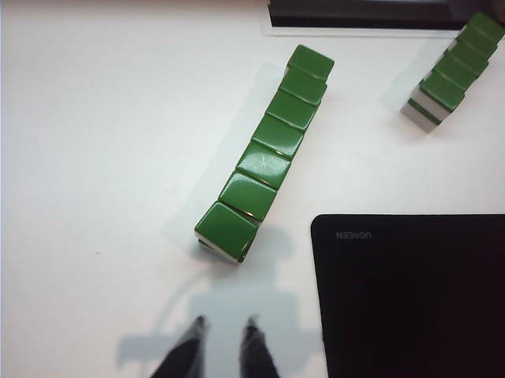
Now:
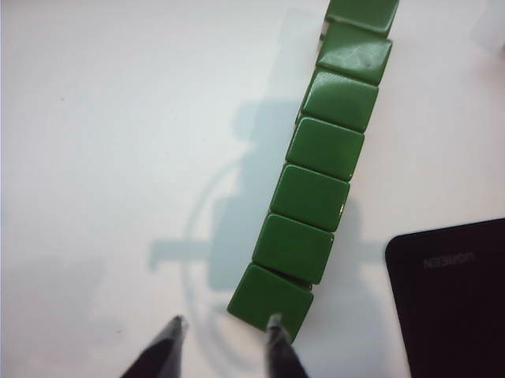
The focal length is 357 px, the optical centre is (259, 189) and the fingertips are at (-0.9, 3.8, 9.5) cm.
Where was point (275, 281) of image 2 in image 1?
[232, 215]
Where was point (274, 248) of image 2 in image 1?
[235, 193]
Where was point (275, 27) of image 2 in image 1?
[252, 70]
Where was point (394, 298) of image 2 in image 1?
[314, 257]
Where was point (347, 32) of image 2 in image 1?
[299, 74]
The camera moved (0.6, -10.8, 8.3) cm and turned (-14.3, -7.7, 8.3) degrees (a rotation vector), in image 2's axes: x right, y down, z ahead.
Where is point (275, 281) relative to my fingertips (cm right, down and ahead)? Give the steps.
Same point in image 1: (232, 215)
Lens distortion: small
Without the rotation = (232, 215) rotated by (14.3, 7.7, -8.3) degrees = (278, 126)
Parallax in y = 126 - 281 = -155 px
Pixels from centre = 126 - 189 = -63 px
Depth = (focal length × move down - pixels from centre × move ahead) / parallax = (357 × (-10.8) - (-63) × 8.3) / (-155) = (-3855.6 - (-522.9)) / (-155) = -3332.7 / (-155) = 21.5 cm
Right of the camera = (x - centre x) × depth / focal length = (275 - 259) × 21.5 / 357 = 1.0 cm
Down from the camera = (y - centre y) × depth / focal length = (281 - 189) × 21.5 / 357 = 5.5 cm
From the fingertips = (right, down, depth) - fingertips = (1.0, 5.5, 21.5) - (-0.9, 3.8, 9.5) = (1.9, 1.7, 12.0) cm
Would closing now pinch that exact spot? no
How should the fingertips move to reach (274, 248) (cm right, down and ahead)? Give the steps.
Same point in image 1: (235, 193)
Lens distortion: small
Without the rotation = (235, 193) rotated by (14.3, 7.7, -8.3) degrees = (277, 102)
Parallax in y = 102 - 248 = -146 px
Pixels from centre = 102 - 189 = -87 px
Depth = (focal length × move down - pixels from centre × move ahead) / parallax = (357 × (-10.8) - (-87) × 8.3) / (-146) = (-3855.6 - (-722.1)) / (-146) = -3133.5 / (-146) = 21.5 cm
Right of the camera = (x - centre x) × depth / focal length = (274 - 259) × 21.5 / 357 = 0.9 cm
Down from the camera = (y - centre y) × depth / focal length = (248 - 189) × 21.5 / 357 = 3.6 cm
From the fingertips = (right, down, depth) - fingertips = (0.9, 3.6, 21.5) - (-0.9, 3.8, 9.5) = (1.8, -0.2, 12.0) cm
Would closing now pinch that exact spot? no
